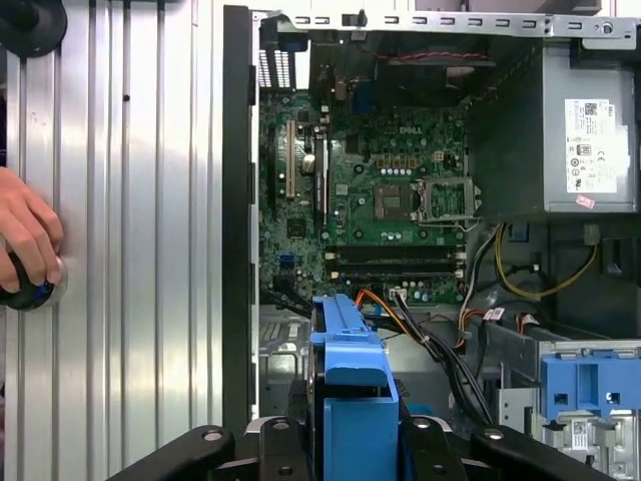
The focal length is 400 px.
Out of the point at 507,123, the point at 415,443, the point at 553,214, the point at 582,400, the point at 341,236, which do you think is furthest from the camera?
the point at 341,236

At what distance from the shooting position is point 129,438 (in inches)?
18.13

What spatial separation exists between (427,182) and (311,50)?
0.650 ft

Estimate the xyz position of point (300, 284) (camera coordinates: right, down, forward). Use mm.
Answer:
(-20, 43, 453)

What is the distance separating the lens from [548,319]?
441 millimetres

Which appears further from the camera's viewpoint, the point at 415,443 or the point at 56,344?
the point at 56,344

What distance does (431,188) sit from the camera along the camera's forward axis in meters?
0.46

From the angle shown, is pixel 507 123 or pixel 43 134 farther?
pixel 43 134

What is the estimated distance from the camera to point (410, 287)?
0.46 metres

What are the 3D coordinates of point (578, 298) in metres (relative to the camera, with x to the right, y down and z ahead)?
(0.273, 0.054, 0.413)

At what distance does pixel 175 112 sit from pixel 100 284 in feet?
0.73

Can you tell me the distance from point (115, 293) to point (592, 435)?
0.49 m

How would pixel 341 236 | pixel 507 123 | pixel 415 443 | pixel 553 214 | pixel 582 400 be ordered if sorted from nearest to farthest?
pixel 415 443 → pixel 582 400 → pixel 553 214 → pixel 507 123 → pixel 341 236

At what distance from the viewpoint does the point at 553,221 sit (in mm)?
426

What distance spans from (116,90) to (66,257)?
0.21 metres

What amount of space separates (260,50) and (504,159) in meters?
0.25

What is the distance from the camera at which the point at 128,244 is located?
0.47m

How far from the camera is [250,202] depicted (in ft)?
0.99

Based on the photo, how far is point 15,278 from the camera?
1.313ft

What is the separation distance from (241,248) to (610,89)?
32.8 centimetres

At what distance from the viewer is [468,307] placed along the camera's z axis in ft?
1.49

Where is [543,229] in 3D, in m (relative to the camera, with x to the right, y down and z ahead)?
(0.273, -0.020, 0.479)
